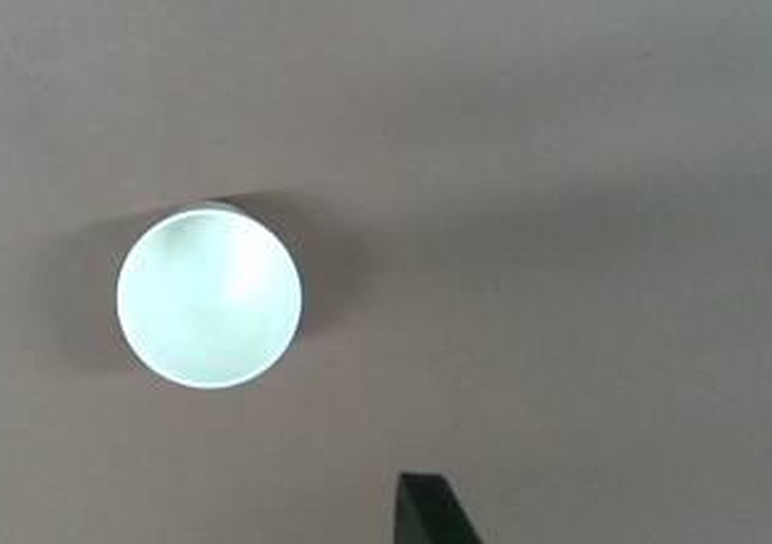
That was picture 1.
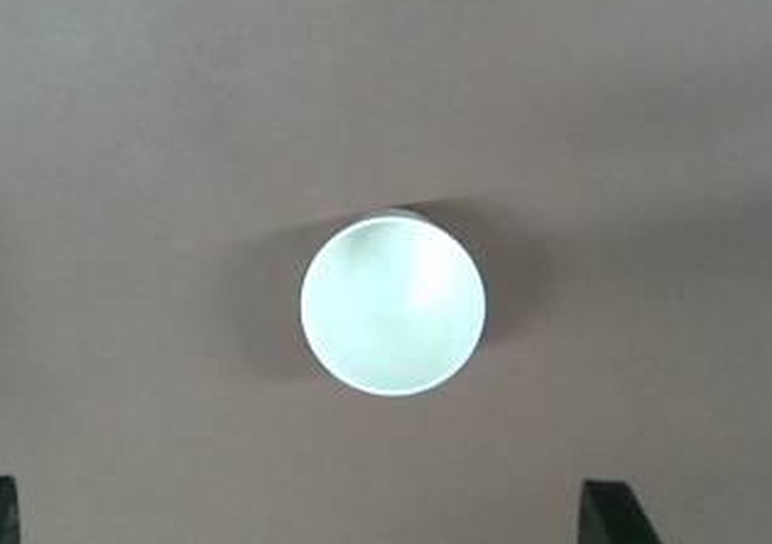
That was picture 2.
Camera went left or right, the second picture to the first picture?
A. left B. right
B.
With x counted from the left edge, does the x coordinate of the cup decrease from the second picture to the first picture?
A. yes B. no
A.
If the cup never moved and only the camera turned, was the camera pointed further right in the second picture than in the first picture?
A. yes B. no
B.
